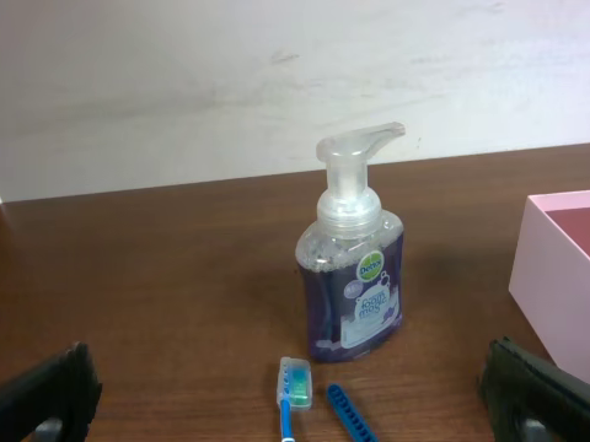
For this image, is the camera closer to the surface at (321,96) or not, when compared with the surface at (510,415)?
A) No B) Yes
A)
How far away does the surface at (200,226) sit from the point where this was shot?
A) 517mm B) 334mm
A)
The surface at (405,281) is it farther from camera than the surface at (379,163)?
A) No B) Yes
A)
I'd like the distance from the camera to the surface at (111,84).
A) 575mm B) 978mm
A)
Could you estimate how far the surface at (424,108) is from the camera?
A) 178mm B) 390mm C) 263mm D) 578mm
D)
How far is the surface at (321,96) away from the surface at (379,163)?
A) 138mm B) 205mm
A)
